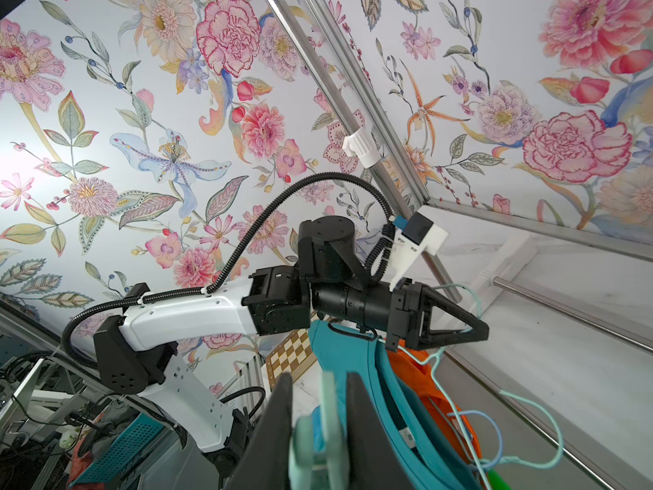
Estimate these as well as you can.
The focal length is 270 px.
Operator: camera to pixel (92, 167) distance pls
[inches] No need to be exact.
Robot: 25
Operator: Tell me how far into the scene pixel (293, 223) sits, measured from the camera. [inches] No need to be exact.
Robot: 33
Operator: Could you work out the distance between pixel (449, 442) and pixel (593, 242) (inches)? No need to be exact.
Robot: 17
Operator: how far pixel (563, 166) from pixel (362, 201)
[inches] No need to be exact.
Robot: 20
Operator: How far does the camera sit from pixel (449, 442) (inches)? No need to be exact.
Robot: 13
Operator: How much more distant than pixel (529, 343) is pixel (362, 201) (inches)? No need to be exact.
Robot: 18
